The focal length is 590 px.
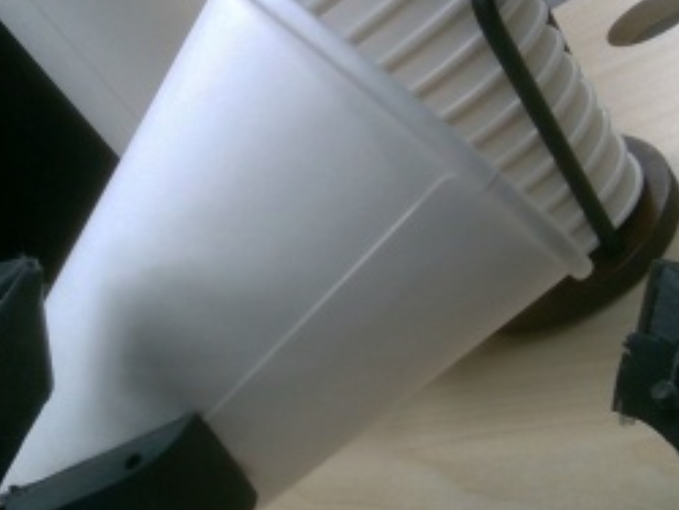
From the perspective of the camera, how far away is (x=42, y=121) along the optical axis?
1.426 meters

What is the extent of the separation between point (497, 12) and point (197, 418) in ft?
0.472

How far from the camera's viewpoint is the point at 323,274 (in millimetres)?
84

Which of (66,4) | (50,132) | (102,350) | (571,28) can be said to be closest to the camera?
(102,350)

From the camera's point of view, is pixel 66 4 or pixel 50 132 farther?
pixel 50 132

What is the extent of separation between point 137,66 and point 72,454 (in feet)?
0.516

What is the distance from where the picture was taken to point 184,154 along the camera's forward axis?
92 mm

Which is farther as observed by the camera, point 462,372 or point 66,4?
point 462,372

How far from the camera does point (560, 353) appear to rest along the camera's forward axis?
227 millimetres

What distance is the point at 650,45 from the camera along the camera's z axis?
32.4cm

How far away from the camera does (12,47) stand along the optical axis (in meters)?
1.369

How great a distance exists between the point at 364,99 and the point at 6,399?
0.190 feet

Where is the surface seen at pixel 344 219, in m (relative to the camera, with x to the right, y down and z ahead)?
(0.001, -0.005, 0.080)

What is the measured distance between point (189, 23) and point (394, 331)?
177mm

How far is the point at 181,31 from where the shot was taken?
0.219 meters

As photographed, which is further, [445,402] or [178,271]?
[445,402]

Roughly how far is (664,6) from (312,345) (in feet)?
1.132

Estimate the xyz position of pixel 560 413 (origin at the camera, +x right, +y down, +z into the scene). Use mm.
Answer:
(74, 53, 211)

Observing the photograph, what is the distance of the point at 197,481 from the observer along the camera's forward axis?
0.092 meters

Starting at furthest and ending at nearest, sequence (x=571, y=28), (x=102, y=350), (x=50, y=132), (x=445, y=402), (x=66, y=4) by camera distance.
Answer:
(x=50, y=132)
(x=571, y=28)
(x=445, y=402)
(x=66, y=4)
(x=102, y=350)

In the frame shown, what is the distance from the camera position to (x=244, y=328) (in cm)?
8.9

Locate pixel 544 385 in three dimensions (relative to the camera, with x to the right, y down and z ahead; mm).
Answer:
(72, 47, 222)

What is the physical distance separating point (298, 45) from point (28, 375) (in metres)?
0.057
